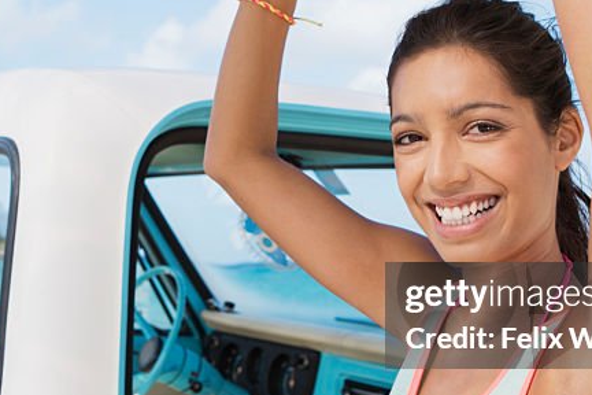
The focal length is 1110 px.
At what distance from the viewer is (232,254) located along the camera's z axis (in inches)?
179

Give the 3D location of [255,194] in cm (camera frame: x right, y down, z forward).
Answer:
(-7, -1, 191)

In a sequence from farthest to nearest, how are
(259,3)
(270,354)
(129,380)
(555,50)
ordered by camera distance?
(270,354), (129,380), (259,3), (555,50)

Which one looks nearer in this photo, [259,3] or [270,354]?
[259,3]

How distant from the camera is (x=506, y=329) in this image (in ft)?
4.96

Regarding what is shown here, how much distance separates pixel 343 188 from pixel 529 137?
92.0 inches

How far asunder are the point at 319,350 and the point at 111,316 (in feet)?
6.27

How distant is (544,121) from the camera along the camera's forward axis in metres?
1.53

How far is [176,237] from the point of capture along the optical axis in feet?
14.7

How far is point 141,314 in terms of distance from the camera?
4.89 m

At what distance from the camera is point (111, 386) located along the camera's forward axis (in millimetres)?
2266

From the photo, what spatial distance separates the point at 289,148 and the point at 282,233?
1.19 metres

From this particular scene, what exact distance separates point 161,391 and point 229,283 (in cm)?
62

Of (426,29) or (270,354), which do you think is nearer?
(426,29)

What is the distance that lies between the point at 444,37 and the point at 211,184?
8.93 ft

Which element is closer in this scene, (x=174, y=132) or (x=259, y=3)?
(x=259, y=3)

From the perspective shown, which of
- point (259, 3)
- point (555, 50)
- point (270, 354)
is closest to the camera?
point (555, 50)

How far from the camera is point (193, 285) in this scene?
4.68 metres

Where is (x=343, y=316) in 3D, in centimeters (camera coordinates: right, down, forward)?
(18, 46, 432)

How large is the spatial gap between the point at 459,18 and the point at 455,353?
465mm

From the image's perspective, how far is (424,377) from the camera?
1.51 m

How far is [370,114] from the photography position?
114 inches

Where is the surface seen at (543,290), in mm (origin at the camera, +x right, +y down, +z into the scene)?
(326, 122, 1492)
